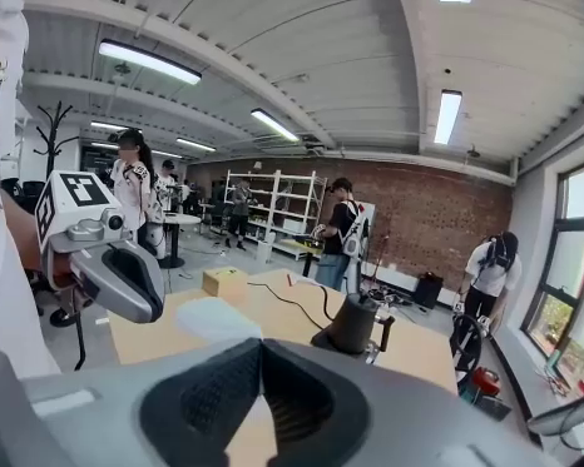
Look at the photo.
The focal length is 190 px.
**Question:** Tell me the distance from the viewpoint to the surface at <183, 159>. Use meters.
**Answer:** 5.270m

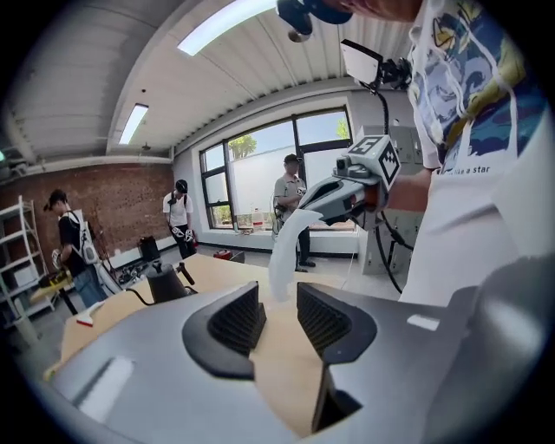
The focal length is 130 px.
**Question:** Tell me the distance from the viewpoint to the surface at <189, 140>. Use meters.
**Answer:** 2.644m

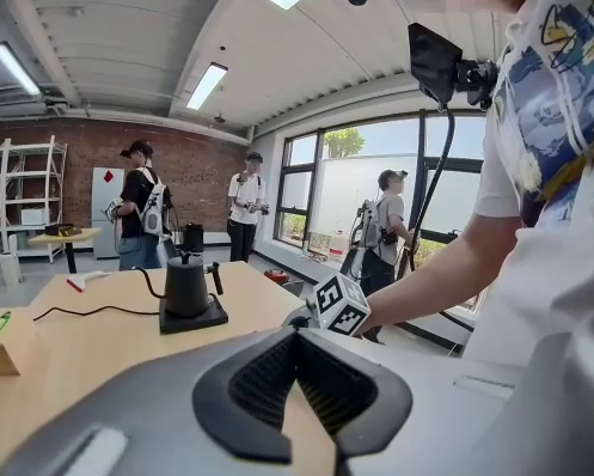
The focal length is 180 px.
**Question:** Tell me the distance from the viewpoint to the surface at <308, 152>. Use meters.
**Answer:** 3.169m

